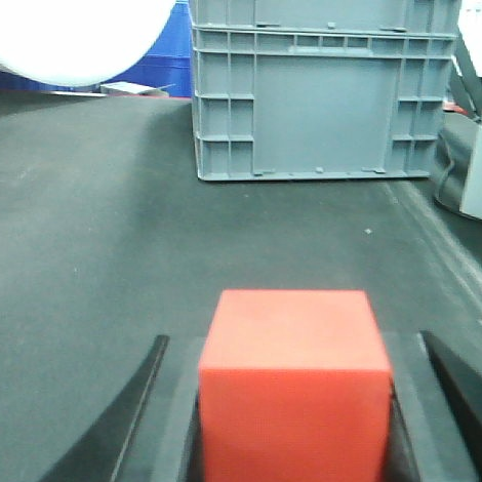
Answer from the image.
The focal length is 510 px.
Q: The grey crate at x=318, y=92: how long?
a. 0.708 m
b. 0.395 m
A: b
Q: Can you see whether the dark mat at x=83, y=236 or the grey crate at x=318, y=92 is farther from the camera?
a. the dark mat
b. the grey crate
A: b
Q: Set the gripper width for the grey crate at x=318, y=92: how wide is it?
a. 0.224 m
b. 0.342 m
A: a
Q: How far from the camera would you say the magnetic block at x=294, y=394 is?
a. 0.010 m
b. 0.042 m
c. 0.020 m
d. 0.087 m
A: d
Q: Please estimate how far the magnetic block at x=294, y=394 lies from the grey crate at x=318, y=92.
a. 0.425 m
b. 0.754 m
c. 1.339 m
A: b
